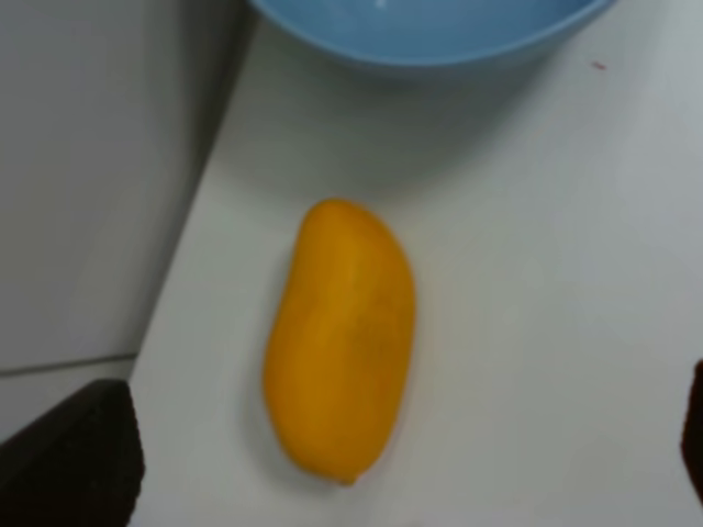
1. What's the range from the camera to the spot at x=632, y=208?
264 millimetres
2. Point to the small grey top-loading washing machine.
small grey top-loading washing machine not visible
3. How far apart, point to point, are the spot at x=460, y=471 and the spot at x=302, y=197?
136 millimetres
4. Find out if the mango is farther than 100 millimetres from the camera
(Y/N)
Y
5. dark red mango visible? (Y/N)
N
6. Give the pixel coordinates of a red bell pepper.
red bell pepper not visible
